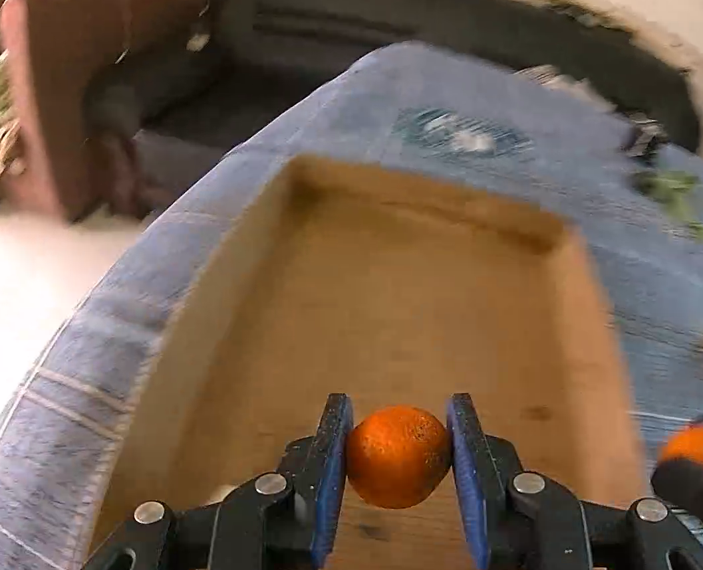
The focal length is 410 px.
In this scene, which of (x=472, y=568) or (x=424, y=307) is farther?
(x=424, y=307)

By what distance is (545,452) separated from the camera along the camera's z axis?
0.17 metres

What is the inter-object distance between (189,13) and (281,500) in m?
1.67

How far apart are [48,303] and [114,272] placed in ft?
3.90

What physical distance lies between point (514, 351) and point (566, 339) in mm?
39

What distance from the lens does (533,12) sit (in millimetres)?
1009

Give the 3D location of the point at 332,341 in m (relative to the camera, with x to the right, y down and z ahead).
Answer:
(-0.010, 0.029, 0.207)

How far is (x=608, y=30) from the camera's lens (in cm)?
101.1

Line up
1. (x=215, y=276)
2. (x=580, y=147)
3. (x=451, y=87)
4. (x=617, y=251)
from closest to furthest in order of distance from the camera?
1. (x=215, y=276)
2. (x=617, y=251)
3. (x=580, y=147)
4. (x=451, y=87)

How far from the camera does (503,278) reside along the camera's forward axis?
257mm

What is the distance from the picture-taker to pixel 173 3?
1122 millimetres

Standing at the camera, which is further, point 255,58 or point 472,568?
point 255,58

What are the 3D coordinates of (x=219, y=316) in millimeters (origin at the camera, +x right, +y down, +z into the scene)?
(-66, 15, 197)

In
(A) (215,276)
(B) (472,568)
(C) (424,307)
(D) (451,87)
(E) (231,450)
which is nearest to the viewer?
(B) (472,568)

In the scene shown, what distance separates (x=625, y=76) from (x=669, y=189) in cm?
96.9

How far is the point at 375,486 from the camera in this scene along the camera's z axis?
3.80 inches

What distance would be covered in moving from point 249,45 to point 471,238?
1.39 meters

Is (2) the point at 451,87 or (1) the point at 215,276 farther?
(2) the point at 451,87

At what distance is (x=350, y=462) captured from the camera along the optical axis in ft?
0.34

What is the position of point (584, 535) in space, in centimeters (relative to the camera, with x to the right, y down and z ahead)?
(4.3, 4.8, 5.7)

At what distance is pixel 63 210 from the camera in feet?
3.94

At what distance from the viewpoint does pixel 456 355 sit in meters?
0.21

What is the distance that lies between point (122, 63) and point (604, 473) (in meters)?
1.53
